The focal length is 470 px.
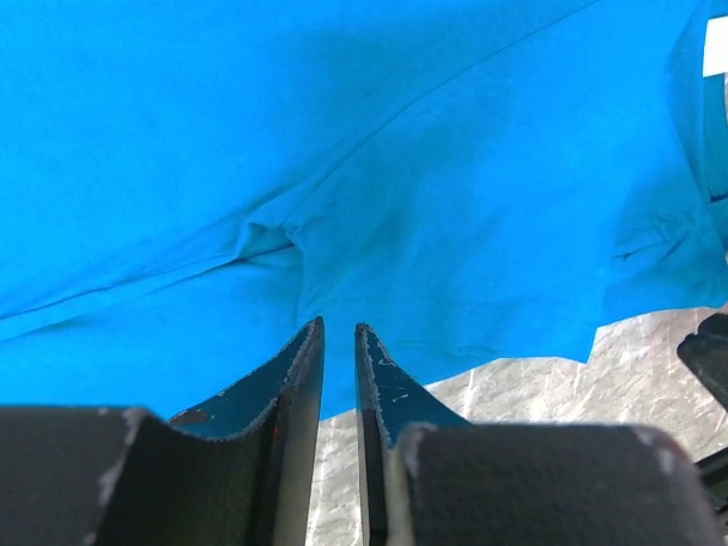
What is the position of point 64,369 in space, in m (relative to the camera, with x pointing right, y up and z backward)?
(-0.126, -0.041, -0.193)

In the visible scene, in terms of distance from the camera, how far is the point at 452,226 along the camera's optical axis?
226mm

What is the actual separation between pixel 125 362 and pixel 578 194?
232 mm

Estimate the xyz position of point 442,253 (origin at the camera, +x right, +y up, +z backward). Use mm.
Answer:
(38, 10, -228)

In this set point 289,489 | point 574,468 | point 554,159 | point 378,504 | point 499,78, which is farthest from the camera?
point 554,159

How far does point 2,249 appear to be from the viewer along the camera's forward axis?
0.173 m

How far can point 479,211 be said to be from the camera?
22.8 cm

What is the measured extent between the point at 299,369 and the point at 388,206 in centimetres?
12.5

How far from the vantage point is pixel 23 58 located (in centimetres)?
15.5

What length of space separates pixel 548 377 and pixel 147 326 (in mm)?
225

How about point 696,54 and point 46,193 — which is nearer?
point 46,193

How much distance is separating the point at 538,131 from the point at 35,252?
22.2 cm

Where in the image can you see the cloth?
[396,143]

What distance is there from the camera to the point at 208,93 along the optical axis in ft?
0.573

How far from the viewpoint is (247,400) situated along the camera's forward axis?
8.4 centimetres

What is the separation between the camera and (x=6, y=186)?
0.167 m

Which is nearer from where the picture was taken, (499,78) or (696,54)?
(499,78)

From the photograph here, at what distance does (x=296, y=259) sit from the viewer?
0.208 metres
